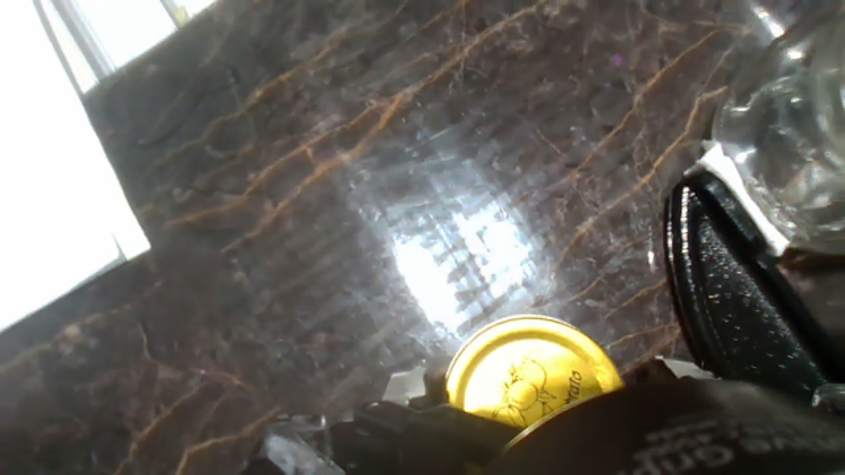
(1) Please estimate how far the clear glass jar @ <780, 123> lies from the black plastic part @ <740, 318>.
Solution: Just about 73 millimeters.
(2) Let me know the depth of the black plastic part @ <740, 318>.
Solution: It's about 224 millimeters away.
